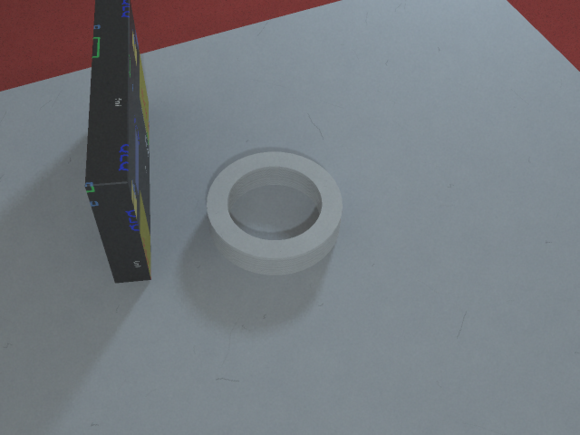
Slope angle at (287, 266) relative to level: 90 degrees
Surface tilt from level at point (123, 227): 90 degrees
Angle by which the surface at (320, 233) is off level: 0 degrees
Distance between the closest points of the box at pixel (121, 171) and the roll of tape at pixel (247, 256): 5 cm
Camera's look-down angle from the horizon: 53 degrees
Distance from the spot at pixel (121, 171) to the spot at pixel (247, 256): 13 cm
